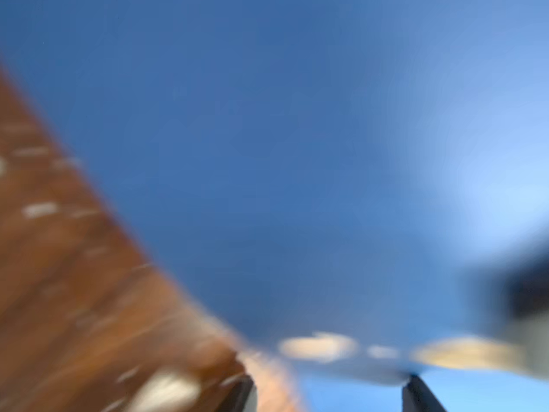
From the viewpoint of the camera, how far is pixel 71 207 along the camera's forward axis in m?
0.065

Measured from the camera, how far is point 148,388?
0.081m

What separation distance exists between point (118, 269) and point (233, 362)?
0.144 ft

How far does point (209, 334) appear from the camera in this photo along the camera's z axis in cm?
8.6

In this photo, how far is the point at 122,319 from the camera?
7.4cm

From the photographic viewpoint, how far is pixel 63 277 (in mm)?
67

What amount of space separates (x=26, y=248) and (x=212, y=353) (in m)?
0.050

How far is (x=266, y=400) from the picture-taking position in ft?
0.336

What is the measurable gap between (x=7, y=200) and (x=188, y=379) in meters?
0.057

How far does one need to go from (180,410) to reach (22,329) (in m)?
0.044

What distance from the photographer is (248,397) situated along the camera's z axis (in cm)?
8.4

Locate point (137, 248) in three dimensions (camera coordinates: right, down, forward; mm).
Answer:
(-30, 9, 73)

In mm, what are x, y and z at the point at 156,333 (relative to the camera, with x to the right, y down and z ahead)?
(-28, 30, 79)

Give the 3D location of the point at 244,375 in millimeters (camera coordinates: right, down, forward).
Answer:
(-9, 51, 96)

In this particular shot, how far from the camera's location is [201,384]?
89 millimetres

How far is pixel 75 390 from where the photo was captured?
7.2cm
